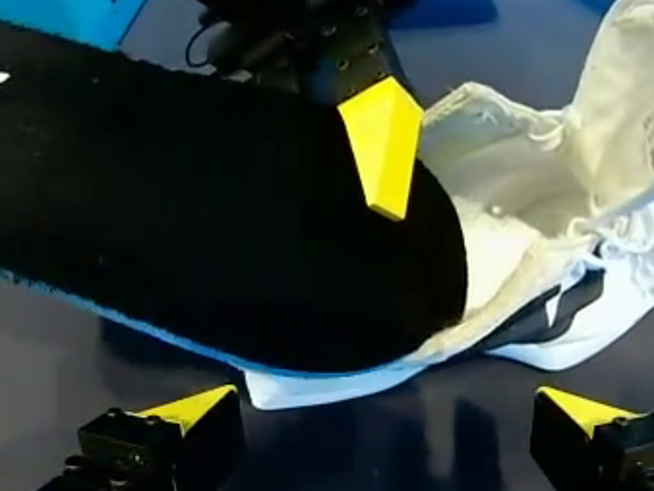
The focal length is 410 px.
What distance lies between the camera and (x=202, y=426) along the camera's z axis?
83 mm

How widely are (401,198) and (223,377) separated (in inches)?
5.54

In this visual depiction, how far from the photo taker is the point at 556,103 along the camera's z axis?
0.936 ft

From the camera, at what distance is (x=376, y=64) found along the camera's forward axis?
4.74 inches

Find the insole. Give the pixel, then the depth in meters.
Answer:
(124,180), 0.072 meters

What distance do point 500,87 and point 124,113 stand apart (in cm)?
30.2

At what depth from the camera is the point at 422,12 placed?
1.153ft

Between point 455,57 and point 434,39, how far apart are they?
3.0 cm

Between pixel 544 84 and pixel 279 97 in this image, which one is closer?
pixel 279 97

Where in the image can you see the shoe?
[587, 211]

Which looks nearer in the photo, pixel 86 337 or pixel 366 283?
pixel 366 283

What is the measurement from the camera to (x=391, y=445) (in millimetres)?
181

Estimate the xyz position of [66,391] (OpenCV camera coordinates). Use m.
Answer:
(-0.161, 0.086, 0.200)

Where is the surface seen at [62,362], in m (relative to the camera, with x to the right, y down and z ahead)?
(-0.167, 0.071, 0.208)

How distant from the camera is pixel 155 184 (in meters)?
0.077

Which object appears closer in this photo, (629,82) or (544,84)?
(629,82)

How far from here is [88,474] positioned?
5.7 centimetres

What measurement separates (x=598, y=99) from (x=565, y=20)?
13.63 inches

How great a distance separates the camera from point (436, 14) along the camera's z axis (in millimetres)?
350
